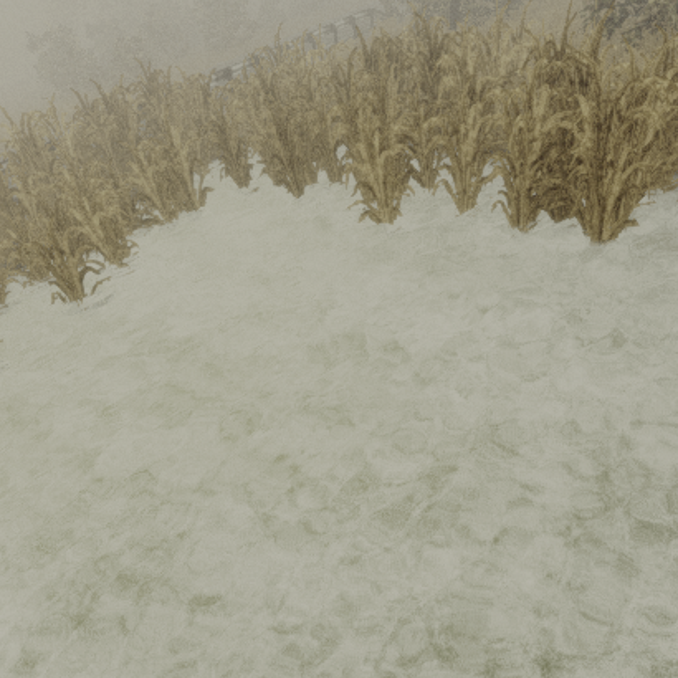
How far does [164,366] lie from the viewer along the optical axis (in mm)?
6700

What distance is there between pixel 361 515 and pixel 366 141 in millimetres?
4984

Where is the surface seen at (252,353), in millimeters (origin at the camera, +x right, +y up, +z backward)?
(-1106, -192, -6558)

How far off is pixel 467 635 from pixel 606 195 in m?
4.74

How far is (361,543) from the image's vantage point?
4.01 meters

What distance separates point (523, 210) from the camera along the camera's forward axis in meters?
6.94

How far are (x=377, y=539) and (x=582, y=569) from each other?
54.8 inches

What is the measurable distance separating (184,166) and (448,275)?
5507mm

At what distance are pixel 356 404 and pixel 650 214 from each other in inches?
170

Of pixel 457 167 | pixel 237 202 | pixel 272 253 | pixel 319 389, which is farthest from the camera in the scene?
pixel 237 202

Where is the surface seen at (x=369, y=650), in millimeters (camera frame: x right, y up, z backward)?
(201, -2050, -3274)

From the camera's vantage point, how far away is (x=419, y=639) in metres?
3.31

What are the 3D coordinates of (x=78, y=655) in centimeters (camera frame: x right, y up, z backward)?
(-192, -233, -342)

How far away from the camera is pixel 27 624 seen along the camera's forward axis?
12.1 feet

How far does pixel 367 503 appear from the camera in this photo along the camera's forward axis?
4.34 meters

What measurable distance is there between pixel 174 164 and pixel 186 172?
0.83 ft

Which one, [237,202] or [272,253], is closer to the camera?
[272,253]

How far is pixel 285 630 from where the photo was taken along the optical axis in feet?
11.3

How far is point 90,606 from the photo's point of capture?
3.76m

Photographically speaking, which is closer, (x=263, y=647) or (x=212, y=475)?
(x=263, y=647)

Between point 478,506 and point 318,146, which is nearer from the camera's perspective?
point 478,506

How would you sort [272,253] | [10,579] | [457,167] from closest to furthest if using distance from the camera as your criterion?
[10,579]
[457,167]
[272,253]

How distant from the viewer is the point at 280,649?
10.9ft
